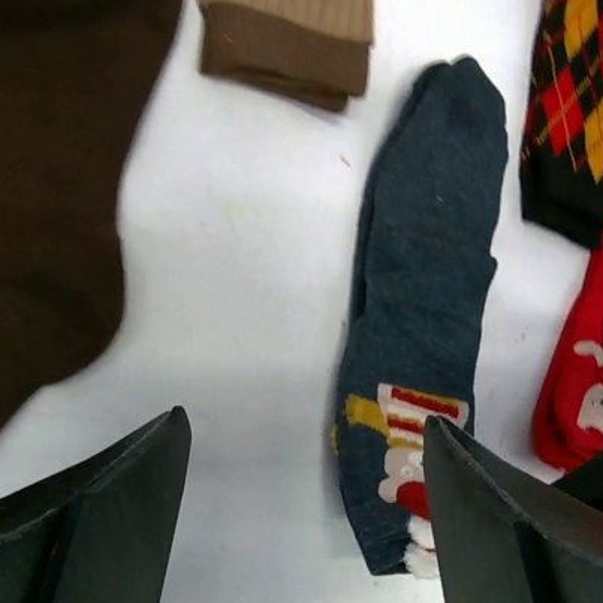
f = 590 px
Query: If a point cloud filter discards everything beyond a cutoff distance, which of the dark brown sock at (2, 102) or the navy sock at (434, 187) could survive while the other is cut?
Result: the dark brown sock
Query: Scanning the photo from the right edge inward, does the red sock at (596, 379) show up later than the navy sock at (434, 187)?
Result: no
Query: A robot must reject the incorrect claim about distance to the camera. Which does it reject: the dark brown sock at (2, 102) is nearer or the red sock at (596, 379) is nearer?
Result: the red sock is nearer
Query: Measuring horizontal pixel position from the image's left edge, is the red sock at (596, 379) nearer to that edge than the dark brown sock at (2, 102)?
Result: no
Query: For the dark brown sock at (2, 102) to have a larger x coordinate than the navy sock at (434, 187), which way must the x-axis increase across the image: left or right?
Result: left
